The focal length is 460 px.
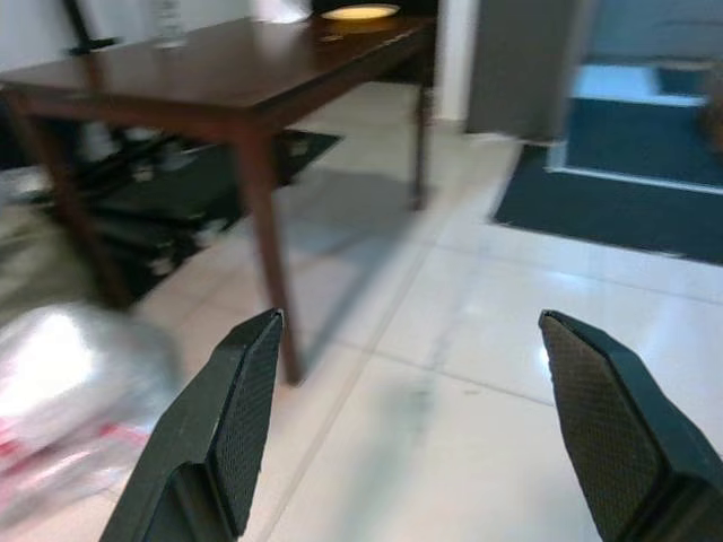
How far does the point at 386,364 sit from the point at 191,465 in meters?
1.029

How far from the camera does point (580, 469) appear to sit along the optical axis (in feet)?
0.304

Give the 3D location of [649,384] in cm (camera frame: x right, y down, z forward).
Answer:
(5.1, 2.1, 8.1)

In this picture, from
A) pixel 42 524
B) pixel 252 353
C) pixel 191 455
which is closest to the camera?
pixel 191 455

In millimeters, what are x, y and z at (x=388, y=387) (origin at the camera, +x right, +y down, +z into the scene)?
(59, 272, 1016)

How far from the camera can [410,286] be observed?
132.1 centimetres

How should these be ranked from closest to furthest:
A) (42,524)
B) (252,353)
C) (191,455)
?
(191,455), (252,353), (42,524)

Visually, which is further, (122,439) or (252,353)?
(122,439)

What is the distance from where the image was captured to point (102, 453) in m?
0.878

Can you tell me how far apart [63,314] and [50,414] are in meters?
0.195

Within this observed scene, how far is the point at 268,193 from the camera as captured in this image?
79.4 centimetres

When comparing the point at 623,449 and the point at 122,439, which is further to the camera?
the point at 122,439

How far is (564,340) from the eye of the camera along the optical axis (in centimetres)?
10.0

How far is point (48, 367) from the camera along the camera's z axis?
2.750 feet

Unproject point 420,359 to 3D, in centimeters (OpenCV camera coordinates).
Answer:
(14.0, 22.4, 108.5)

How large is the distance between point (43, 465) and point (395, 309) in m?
0.816

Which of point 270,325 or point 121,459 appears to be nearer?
point 270,325

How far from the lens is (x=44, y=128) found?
3.517ft

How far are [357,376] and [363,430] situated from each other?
0.464 ft

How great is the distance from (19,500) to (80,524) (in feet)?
0.420

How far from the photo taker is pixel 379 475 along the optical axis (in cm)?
85.4

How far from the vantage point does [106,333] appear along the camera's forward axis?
3.136ft

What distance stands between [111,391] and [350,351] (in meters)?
0.512
